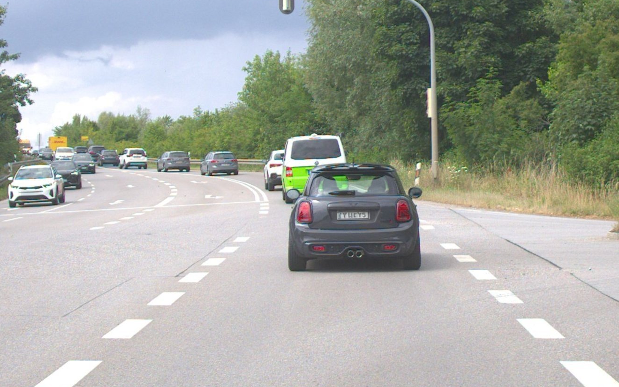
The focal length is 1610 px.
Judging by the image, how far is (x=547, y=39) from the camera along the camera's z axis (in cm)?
5985

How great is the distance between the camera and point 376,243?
65.5 feet

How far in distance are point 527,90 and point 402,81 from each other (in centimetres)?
924

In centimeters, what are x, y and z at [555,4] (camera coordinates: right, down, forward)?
(942, -717, 6122)

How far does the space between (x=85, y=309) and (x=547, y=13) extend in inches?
1752

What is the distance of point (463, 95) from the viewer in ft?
189

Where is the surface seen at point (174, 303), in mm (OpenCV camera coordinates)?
(-1404, 1142, 16791)

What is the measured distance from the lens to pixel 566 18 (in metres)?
58.0

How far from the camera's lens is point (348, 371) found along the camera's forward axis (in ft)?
38.3

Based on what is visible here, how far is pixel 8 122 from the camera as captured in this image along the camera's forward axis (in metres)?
77.8

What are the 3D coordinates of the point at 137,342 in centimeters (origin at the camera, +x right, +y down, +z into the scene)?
(-144, 123, 1347)

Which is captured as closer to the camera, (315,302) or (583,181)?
(315,302)

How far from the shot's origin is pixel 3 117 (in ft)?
254

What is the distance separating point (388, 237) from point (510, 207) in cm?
2026

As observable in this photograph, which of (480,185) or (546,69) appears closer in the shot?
(480,185)

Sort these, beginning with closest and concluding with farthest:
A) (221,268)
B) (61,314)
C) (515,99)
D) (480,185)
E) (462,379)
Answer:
(462,379)
(61,314)
(221,268)
(480,185)
(515,99)

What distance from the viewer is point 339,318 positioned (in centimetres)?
1530

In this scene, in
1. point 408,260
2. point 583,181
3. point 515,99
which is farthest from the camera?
point 515,99

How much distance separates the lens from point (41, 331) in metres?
14.4

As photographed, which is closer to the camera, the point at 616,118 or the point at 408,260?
the point at 408,260

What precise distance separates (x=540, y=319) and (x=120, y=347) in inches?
166

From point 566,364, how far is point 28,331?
4.95 meters

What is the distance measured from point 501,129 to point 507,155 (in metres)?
0.81
